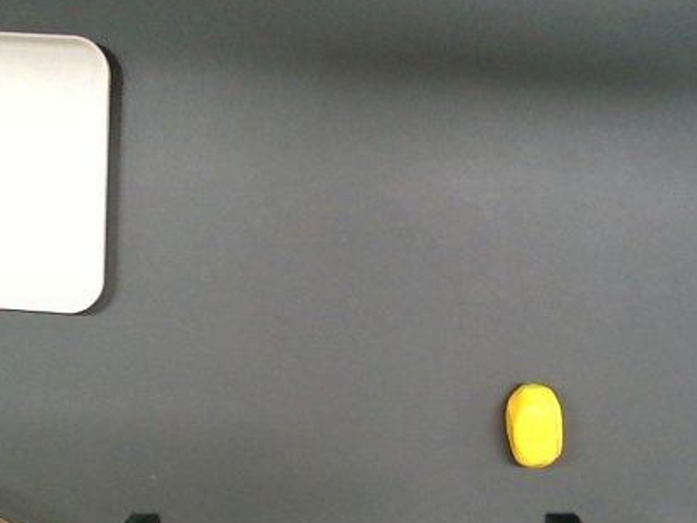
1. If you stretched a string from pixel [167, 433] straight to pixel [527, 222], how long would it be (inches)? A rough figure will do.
16 inches
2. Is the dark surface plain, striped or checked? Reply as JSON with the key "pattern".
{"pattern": "plain"}
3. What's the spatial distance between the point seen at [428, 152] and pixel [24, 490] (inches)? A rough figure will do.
21 inches
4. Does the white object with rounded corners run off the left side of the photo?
Yes, it does.
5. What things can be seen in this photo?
A white tray-like object, a small yellow object, two dark tips at the bottom edge and a bit of something orange in the bottom left corner, all against a grey surface.
